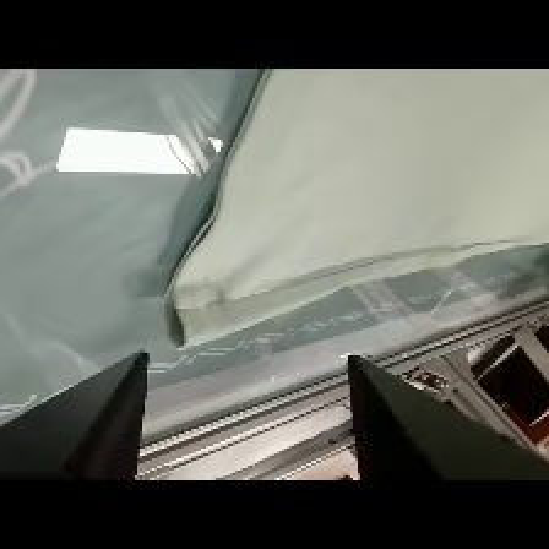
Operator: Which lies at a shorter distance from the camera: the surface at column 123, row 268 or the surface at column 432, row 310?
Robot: The surface at column 123, row 268.
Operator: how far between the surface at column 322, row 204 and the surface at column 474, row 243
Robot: 179 millimetres.
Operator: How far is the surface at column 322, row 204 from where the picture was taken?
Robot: 243 millimetres.
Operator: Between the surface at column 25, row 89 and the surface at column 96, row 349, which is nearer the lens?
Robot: The surface at column 25, row 89.
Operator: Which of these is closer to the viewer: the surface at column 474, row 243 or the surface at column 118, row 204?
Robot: The surface at column 118, row 204.
